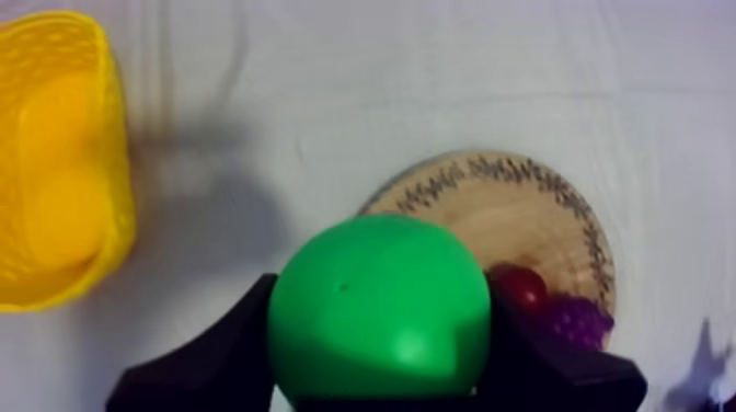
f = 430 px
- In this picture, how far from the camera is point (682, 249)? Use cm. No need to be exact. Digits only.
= 46
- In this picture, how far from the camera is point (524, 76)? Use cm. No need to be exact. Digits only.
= 44
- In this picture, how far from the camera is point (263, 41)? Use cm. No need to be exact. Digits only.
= 39
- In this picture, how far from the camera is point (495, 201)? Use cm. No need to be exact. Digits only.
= 41
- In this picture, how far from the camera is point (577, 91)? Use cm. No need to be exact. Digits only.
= 45
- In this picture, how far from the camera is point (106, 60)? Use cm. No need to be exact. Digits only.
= 27
